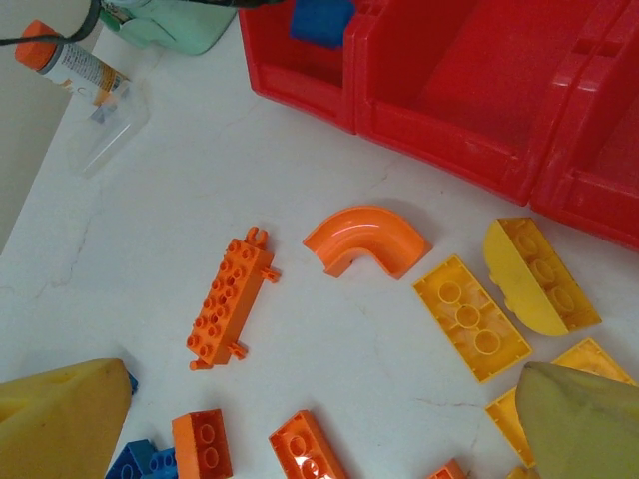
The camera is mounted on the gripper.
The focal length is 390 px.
**Question:** How far ahead along the tool axis is the upturned yellow brick located at column 469, row 316 from the TCP?
**Answer:** 4.0 inches

**Question:** left or right for the upturned yellow brick located at column 469, row 316
**Answer:** right

**Question:** If I'm looking through this camera, how far away is the orange arch located at column 364, row 238?
**Answer:** 10.4 inches

**Question:** Lateral shift needed to align the end effector with the orange arch located at column 364, row 238?
**Answer:** right: 1.1 inches

